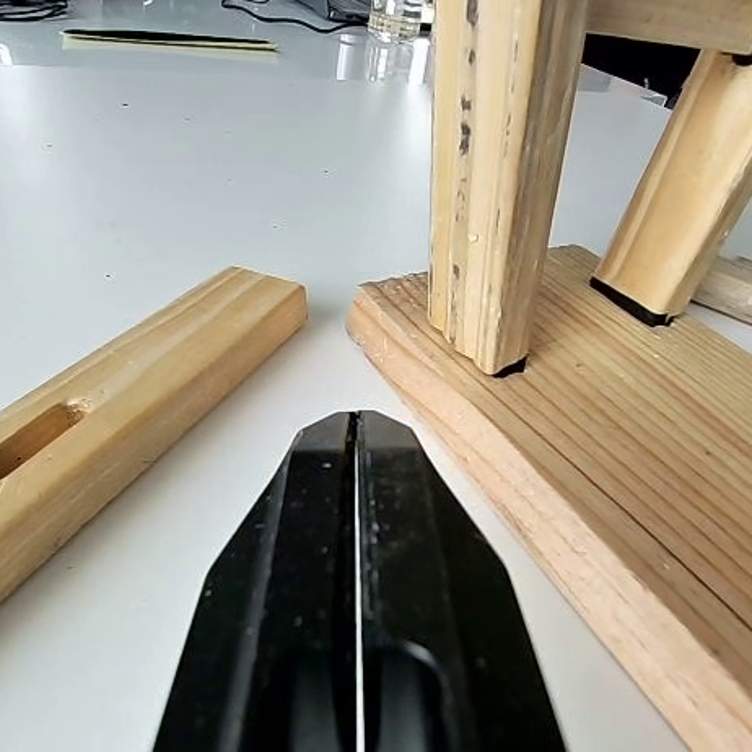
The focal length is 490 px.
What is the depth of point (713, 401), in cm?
17.3
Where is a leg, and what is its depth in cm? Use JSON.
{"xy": [511, 26], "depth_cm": 10.9}
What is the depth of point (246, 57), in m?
0.54
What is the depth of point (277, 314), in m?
0.19
